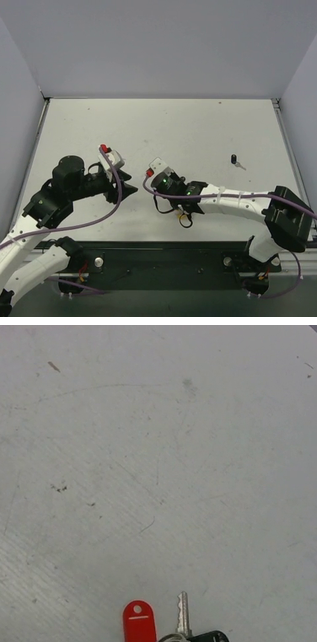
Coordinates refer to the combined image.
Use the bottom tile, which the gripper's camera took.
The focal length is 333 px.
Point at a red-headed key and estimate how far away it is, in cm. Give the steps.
Location: (138, 629)
Endpoints: (124, 637), (156, 634)
Span in the image = √((156 − 124)² + (637 − 634)²) = 32 px
True span ≈ 2.1 cm
Distance from the camera = focal length × true span / span in the image = 333 × 2.1 / 32 = 21.9 cm
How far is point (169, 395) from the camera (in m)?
0.29
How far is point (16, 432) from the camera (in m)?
0.23
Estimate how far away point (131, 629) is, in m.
0.21
